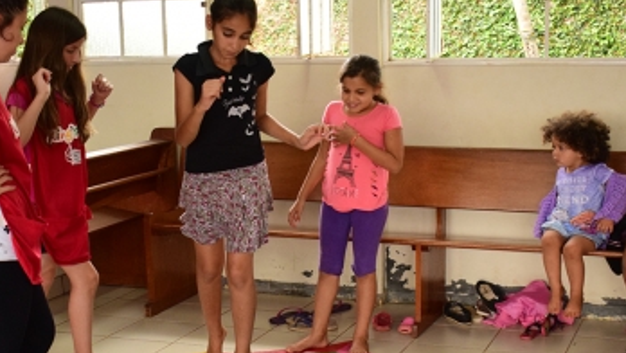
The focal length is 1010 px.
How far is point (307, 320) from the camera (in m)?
5.146
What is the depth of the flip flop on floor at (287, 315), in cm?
525.0
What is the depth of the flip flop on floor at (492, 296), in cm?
529.5
